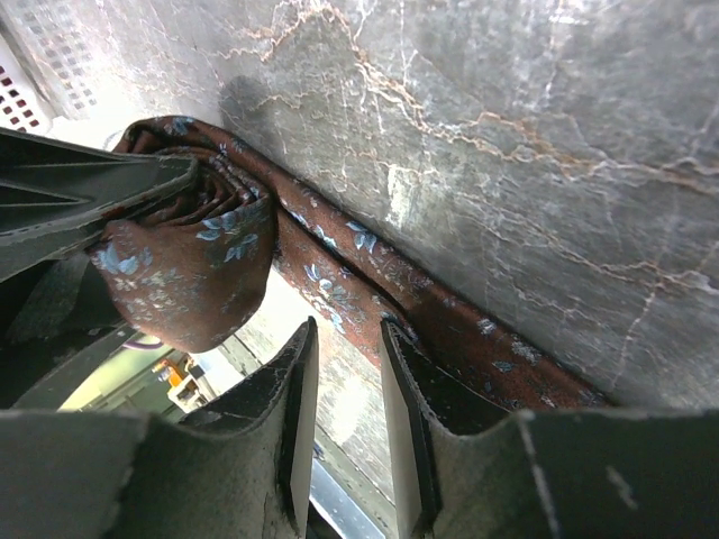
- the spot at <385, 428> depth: 23 cm.
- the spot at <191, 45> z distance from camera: 14 cm.
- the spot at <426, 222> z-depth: 11 cm.
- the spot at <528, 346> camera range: 10 cm.
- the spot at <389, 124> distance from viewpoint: 10 cm.
